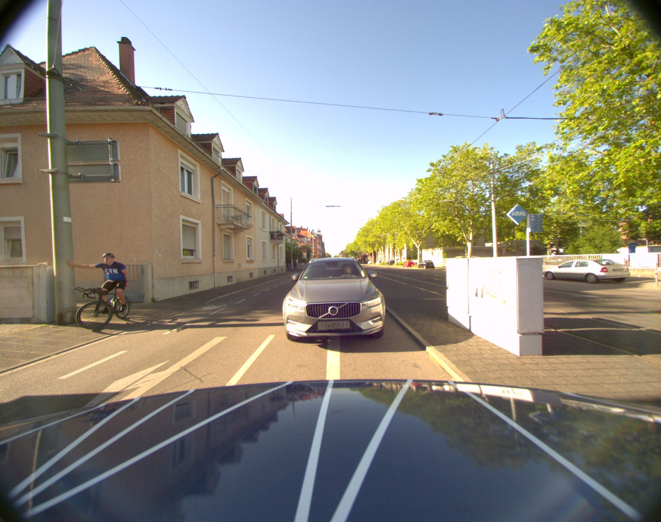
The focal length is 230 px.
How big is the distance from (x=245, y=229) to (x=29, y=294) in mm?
11437

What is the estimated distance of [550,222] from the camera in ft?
136

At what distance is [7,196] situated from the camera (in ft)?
30.1

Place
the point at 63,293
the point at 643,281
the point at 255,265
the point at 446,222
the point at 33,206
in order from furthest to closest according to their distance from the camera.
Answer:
1. the point at 446,222
2. the point at 255,265
3. the point at 643,281
4. the point at 33,206
5. the point at 63,293

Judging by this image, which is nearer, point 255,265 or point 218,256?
point 218,256

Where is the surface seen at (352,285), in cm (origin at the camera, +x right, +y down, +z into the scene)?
(46, 48, 514)

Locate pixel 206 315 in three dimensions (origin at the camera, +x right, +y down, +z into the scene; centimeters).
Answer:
(-421, 175, 779)

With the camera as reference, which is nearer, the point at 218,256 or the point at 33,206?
the point at 33,206

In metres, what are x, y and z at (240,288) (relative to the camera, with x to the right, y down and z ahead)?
(-5.71, 1.58, 14.54)

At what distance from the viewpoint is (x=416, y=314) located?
6.62 meters

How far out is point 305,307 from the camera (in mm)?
3889

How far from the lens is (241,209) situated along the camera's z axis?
724 inches

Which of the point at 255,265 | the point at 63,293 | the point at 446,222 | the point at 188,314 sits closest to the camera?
the point at 63,293

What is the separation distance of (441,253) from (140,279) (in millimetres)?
45519

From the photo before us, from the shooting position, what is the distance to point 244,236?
19030mm

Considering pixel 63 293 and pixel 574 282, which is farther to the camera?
pixel 574 282

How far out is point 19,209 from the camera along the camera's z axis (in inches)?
363

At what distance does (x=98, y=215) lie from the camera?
9203mm

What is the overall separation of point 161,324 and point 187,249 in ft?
19.8

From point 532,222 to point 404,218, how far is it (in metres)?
22.3

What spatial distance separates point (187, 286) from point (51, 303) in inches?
219

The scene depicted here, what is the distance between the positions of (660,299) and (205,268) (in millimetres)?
19404

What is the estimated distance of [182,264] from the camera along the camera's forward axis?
36.1ft
